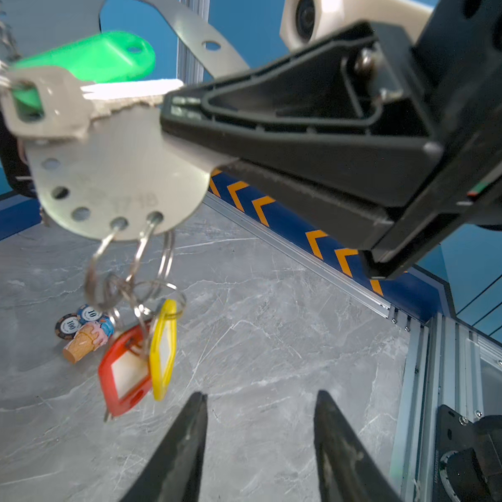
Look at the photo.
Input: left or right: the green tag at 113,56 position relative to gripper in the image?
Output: left
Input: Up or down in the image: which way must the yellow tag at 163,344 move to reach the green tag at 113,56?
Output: up
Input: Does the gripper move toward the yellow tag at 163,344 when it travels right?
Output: nope
